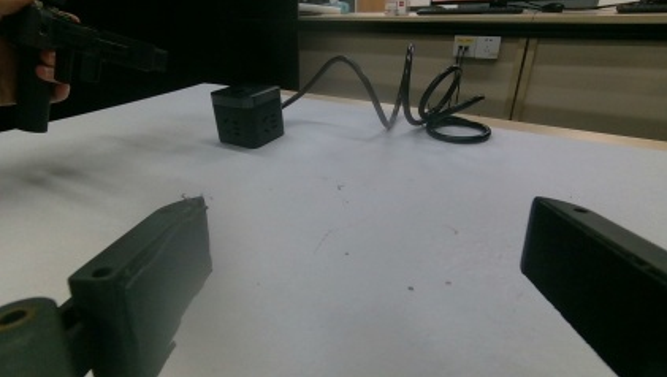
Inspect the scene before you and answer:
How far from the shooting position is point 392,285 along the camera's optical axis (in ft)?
0.633

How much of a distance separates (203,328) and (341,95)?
1.683 metres

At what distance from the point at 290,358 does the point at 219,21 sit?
1253 mm

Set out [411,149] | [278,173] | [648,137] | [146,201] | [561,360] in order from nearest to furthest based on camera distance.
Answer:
[561,360] → [146,201] → [278,173] → [411,149] → [648,137]

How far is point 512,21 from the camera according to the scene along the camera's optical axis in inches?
48.52

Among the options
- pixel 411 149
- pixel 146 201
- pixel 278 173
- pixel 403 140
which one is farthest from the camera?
pixel 403 140

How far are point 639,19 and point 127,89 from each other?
1528 millimetres

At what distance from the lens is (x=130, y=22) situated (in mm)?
896

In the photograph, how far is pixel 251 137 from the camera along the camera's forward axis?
36.9cm

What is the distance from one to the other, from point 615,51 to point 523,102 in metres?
0.308

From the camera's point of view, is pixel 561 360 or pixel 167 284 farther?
pixel 561 360

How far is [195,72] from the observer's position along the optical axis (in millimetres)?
1098

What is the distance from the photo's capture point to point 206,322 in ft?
0.572

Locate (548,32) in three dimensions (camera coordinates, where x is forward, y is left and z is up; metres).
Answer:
(1.225, -0.773, 0.560)

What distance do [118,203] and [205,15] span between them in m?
1.033

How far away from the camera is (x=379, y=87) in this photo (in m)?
1.630

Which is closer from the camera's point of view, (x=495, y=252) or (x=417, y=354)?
(x=417, y=354)

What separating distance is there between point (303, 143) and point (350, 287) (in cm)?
22.5

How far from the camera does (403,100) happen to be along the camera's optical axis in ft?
1.244

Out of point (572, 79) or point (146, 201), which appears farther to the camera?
point (572, 79)

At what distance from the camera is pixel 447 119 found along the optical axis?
1.357ft

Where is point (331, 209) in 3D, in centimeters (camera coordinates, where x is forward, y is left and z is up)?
(26.4, 0.1, -1.6)

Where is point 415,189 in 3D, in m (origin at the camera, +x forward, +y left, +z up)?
(0.287, -0.069, -0.001)
